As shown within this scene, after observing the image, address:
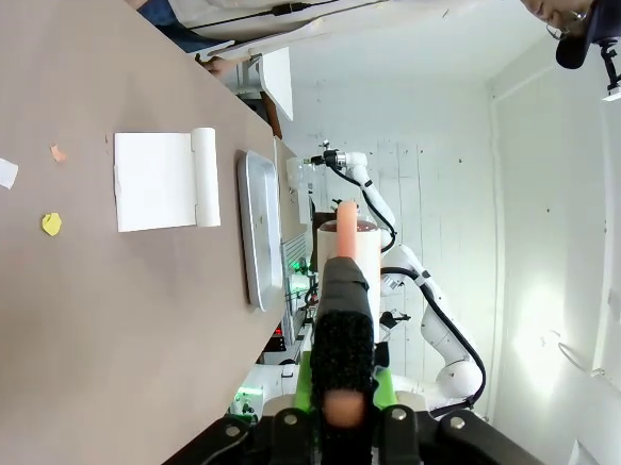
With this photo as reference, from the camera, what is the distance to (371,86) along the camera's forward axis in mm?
3820

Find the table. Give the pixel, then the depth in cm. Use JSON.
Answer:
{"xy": [81, 335], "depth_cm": 28.5}

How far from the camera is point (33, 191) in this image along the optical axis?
0.785 feet

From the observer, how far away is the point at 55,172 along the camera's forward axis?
10.49 inches

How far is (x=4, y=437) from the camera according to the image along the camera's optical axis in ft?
0.569

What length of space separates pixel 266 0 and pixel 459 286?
3.751m

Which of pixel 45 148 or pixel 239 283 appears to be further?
pixel 239 283

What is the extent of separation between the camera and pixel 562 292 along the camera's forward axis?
245.7 cm

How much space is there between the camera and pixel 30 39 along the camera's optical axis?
21.9 cm

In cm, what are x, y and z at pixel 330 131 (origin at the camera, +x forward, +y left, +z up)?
(395.8, -21.0, 106.1)

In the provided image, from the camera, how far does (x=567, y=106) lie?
7.266 ft

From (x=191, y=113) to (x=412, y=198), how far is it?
3515 millimetres

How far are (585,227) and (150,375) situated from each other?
8.840 feet

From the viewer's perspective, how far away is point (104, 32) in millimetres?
322

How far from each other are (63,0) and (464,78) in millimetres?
3944

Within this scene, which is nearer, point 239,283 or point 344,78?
point 239,283

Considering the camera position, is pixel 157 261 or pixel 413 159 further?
pixel 413 159

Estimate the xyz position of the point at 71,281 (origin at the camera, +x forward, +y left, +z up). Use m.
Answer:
(0.281, 0.201, -0.040)
